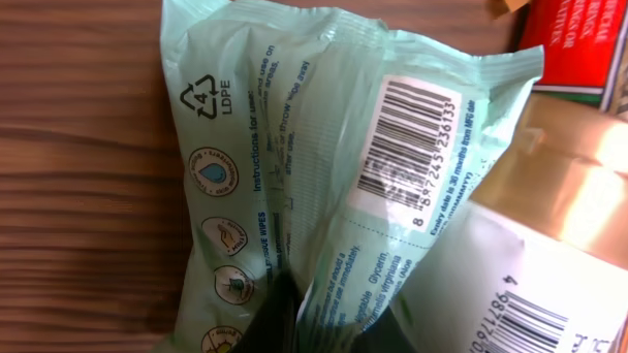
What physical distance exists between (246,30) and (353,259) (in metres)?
0.062

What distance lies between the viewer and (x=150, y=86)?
0.104 m

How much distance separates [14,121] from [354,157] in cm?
10.4

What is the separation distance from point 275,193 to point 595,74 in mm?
95

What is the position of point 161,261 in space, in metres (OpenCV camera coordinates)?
(-0.050, 0.028, 0.110)

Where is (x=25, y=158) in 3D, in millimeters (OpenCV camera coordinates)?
(-87, -5, 101)

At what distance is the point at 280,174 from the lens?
79 mm

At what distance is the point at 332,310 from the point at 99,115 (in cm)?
9.0

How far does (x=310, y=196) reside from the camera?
71 millimetres

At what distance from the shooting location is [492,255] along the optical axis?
0.251ft

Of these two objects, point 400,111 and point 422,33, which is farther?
point 422,33

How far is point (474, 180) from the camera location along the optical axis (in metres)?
0.065

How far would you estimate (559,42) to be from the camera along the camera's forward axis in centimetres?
9.9

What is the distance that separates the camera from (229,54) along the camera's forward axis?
3.25 inches

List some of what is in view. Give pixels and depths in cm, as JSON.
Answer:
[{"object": "pack", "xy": [296, 172], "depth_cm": 7.2}]

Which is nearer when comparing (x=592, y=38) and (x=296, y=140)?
(x=296, y=140)

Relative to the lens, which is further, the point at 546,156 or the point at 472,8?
the point at 472,8

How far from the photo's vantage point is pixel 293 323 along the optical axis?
75 mm
